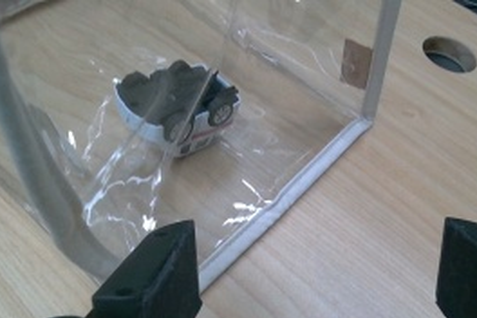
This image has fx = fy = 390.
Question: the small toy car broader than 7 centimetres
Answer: no

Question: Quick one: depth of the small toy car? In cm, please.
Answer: The small toy car lies at roughly 19.7 centimetres from the camera.

